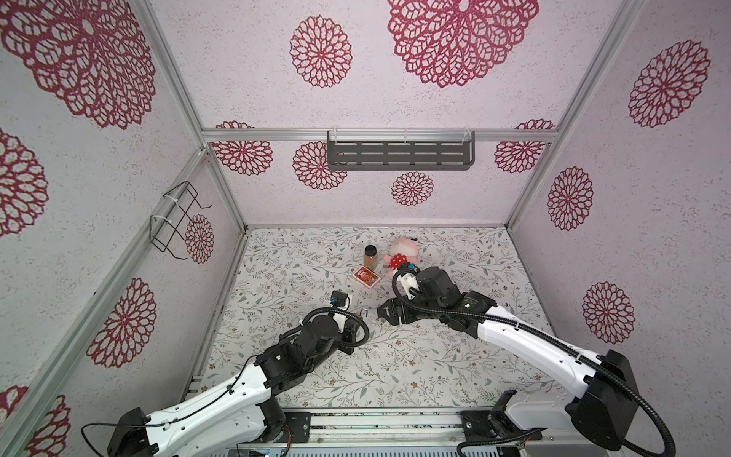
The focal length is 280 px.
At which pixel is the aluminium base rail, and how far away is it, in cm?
(406, 430), 75.7 cm
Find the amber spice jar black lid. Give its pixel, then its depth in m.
(370, 255), 1.023 m
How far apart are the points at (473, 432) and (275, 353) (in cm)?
56.0
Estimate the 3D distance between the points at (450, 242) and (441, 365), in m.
0.521
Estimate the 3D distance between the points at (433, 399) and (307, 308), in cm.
48.8
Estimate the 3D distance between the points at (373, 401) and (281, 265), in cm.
59.7
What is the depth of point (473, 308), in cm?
56.0
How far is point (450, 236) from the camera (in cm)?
120.4
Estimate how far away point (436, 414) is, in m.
0.786
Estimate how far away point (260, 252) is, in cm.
114.7
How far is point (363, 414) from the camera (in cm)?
78.3
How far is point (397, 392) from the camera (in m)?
0.813
